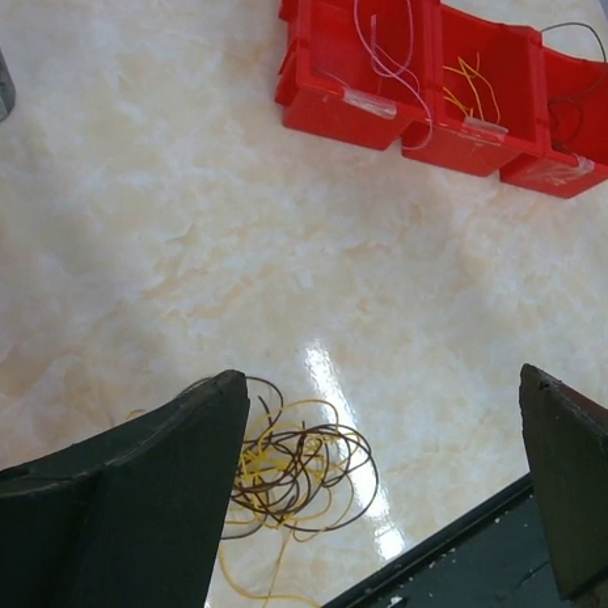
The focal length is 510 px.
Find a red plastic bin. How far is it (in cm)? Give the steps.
Pixel: (587, 98)
Opposite edges: (560, 197), (595, 61)
Size in pixels = sqrt((595 - 560)^2 + (197 - 61)^2) = 140 px
Physical size: about 15.5 cm
Distance from the camera = focal length * physical size / size in pixels = 510 * 15.5 / 140 = 56.5 cm
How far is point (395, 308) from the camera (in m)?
0.47
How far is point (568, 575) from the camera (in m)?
0.11
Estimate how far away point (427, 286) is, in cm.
49.0
